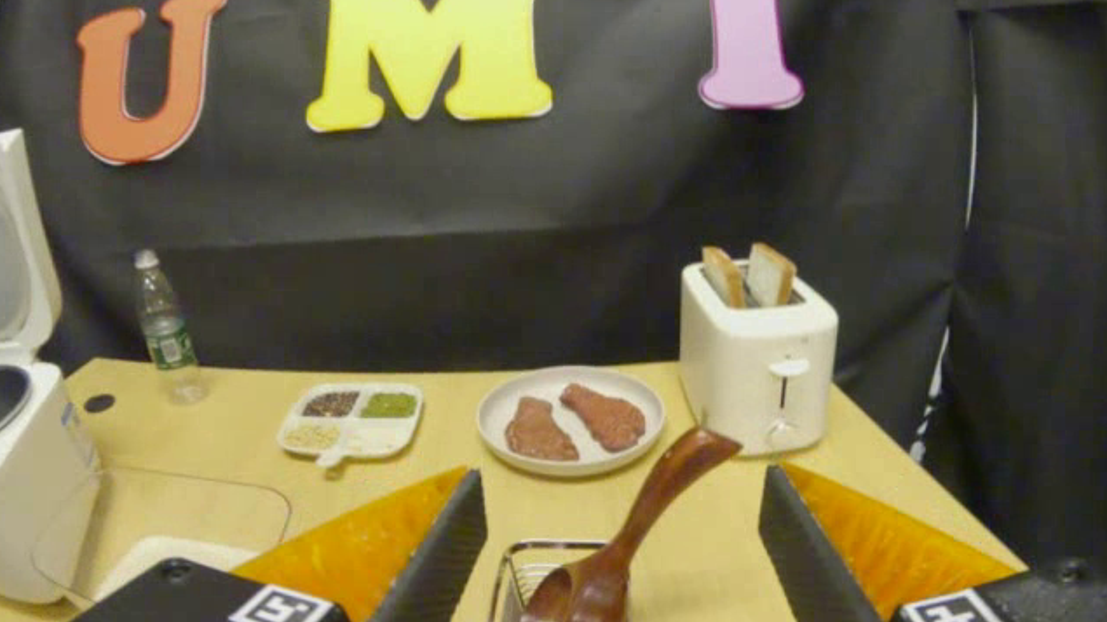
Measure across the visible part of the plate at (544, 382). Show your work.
True size ≈ 19.6 cm
Edges: (478, 421), (665, 421)
Size in the image = 665 - 478 = 187 px
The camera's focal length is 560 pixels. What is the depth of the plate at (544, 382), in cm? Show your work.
Distance from the camera = focal length × true size / size in the image = 560 × 19.6 / 187 = 58.7 cm
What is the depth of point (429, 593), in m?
0.09
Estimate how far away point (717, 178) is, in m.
0.80
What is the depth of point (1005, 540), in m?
0.72
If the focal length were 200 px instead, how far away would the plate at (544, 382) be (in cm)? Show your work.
Distance from the camera = focal length × true size / size in the image = 200 × 19.6 / 187 = 21.0 cm
